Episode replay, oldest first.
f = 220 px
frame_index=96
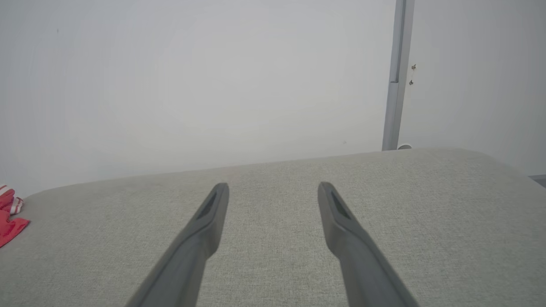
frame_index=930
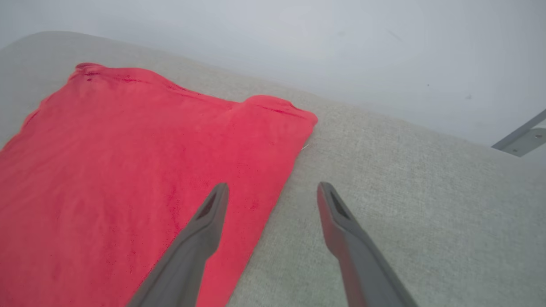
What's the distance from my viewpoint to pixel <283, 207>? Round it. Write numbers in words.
twenty-one centimetres
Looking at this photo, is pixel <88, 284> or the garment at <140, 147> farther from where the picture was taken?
the garment at <140, 147>
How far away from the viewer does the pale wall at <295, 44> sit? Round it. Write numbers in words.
forty centimetres
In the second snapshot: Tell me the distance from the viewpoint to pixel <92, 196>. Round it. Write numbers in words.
twenty-one centimetres
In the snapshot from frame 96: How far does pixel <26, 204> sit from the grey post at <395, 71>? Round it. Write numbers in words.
ninety-four centimetres
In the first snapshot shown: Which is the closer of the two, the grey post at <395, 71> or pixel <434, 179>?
pixel <434, 179>
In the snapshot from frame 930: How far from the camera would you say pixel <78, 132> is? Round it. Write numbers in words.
twenty-five centimetres
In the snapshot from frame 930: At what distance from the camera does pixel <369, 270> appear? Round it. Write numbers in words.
seven centimetres
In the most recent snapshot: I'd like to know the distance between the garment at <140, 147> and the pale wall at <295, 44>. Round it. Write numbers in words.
thirty-one centimetres
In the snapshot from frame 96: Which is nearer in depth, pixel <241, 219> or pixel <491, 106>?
pixel <241, 219>
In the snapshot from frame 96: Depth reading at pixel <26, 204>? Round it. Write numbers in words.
forty-seven centimetres
